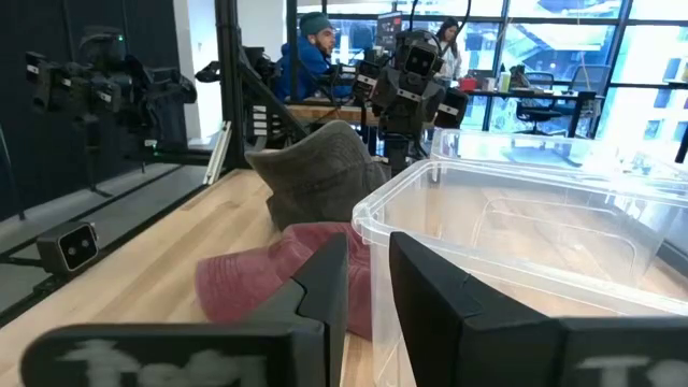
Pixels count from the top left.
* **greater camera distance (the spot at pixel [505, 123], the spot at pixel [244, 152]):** spot at pixel [505, 123]
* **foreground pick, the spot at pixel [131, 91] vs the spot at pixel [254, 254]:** spot at pixel [254, 254]
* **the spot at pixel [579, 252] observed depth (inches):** 12.5
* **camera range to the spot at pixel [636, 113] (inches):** 152.4
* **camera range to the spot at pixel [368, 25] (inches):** 141.9
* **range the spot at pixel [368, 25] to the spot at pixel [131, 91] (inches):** 130.9
